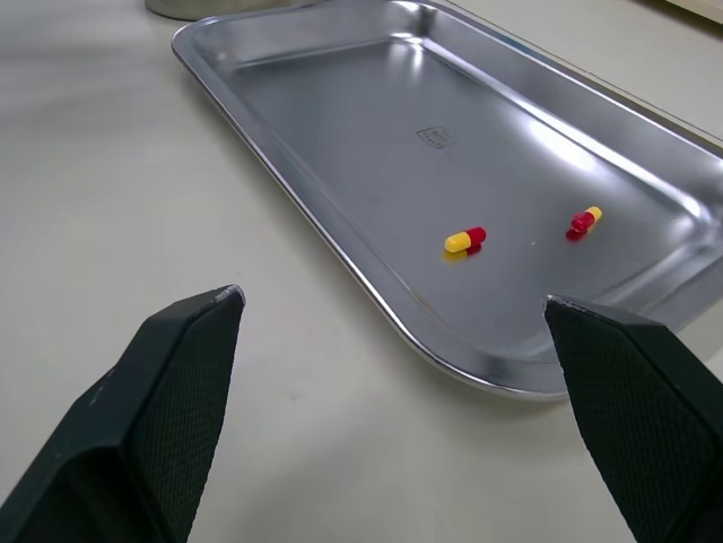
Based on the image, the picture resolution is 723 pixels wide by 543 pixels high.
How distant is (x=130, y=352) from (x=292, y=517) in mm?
73

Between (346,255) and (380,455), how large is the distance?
2.58 inches

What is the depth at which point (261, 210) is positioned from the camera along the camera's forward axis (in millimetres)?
201

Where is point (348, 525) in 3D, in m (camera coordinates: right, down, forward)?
(-0.004, 0.067, 0.118)

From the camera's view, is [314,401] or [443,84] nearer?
[314,401]

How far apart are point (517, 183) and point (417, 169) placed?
0.05 metres

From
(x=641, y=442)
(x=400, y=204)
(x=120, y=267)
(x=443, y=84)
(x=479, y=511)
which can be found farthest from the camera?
(x=443, y=84)

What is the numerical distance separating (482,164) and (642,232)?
0.09m

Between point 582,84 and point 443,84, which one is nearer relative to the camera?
point 582,84

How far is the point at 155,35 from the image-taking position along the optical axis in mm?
317

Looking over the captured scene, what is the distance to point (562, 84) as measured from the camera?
0.886 ft

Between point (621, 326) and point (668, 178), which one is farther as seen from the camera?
point (668, 178)

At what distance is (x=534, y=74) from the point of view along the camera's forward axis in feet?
0.93

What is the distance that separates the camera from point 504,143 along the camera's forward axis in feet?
0.84

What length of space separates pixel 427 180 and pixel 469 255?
5.3cm

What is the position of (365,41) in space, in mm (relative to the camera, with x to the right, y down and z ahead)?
(1, -177, 331)

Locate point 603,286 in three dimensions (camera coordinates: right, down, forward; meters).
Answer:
(0.102, 0.005, 0.186)

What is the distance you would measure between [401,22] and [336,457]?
1.074ft

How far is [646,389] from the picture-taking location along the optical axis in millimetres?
68

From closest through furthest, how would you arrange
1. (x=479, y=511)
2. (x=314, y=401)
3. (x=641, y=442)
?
1. (x=641, y=442)
2. (x=479, y=511)
3. (x=314, y=401)

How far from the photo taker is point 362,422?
139mm

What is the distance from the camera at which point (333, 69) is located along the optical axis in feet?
0.98

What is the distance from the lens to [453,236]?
189mm
